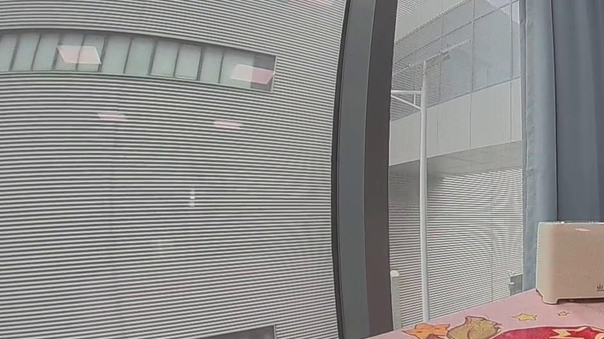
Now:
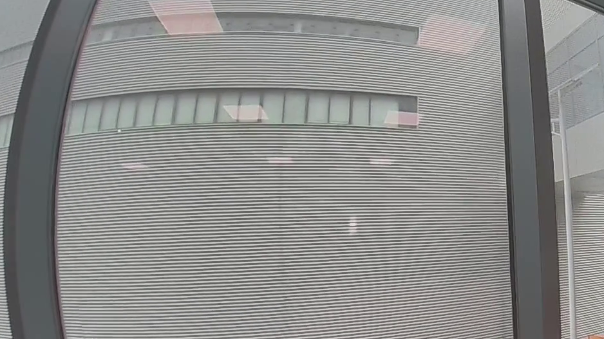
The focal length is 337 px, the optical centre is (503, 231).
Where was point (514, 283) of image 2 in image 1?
[336, 259]
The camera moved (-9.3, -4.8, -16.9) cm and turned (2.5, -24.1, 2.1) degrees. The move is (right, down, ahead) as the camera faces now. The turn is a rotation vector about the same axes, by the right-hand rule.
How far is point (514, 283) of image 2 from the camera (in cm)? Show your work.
Same point in image 1: (336, 259)
Lens distortion: too large to triangulate
Estimated depth ≈ 108.0 cm
